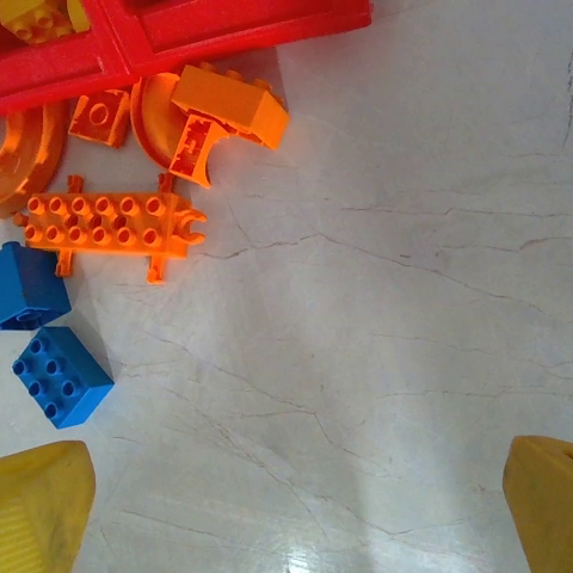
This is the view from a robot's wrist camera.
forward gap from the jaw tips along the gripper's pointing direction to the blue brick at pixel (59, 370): 5.2 in.
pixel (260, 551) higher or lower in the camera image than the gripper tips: Lower.
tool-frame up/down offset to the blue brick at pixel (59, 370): 3.0 in down.
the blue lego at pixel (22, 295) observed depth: 9.7 in.
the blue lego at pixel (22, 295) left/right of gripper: Left.
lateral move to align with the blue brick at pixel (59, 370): 4.9 in to the left.
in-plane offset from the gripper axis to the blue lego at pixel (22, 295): 5.7 in to the left, 1.6 in down.
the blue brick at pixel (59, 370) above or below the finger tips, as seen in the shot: Above.
